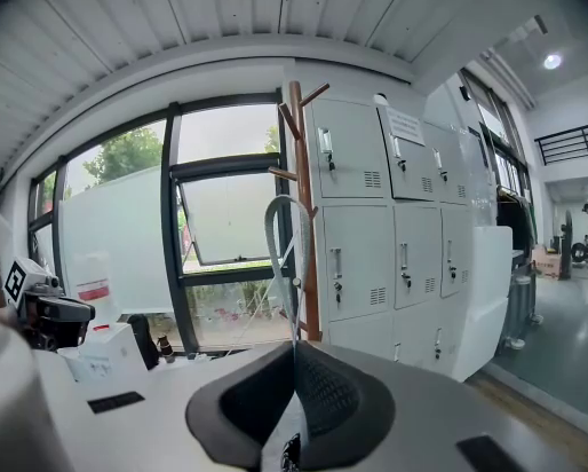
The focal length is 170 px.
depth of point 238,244 149.8 centimeters.
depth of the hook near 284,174 45.8 centimeters.
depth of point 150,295 115.4 centimeters.
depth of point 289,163 115.9 centimeters.
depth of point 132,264 115.9 centimeters.
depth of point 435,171 69.1 centimeters.
